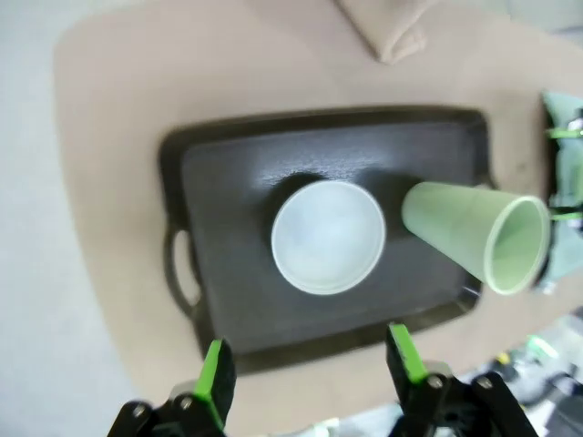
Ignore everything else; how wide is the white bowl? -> 0.128 metres
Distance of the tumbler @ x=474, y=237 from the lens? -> 0.258 metres
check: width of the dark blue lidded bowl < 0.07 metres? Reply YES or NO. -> no dark blue lidded bowl visible
